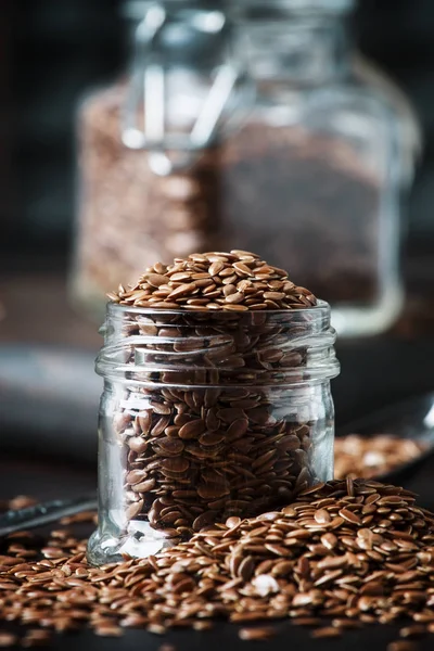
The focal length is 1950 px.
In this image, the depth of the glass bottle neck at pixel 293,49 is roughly 26 in.
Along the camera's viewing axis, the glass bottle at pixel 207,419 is 17 in out.
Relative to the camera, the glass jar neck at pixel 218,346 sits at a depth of 17 in.
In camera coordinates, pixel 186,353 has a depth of 17 in.
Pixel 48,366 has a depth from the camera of 23 in.
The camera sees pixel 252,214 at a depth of 25 in.
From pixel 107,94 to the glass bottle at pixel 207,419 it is 10 in.
